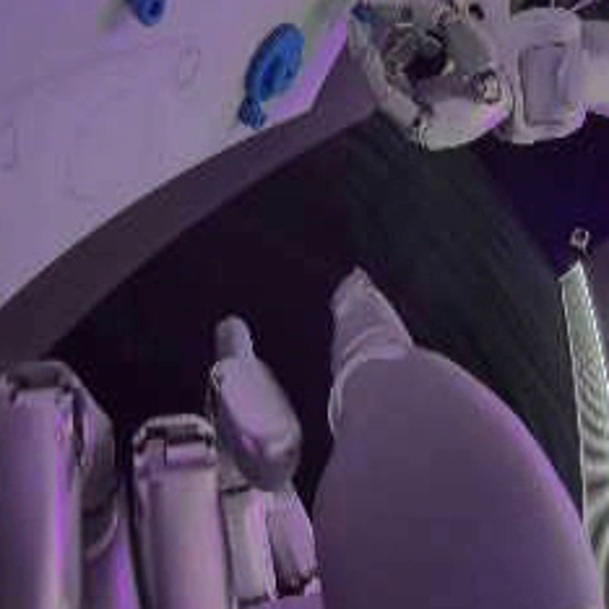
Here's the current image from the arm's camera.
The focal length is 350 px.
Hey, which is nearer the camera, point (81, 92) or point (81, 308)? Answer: point (81, 92)
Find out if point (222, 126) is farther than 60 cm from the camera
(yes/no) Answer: no
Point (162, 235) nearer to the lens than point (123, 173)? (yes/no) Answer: no
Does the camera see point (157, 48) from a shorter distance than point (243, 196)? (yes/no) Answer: yes
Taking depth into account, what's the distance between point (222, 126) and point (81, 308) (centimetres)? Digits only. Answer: 18
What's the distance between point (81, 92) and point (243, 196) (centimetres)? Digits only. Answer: 32
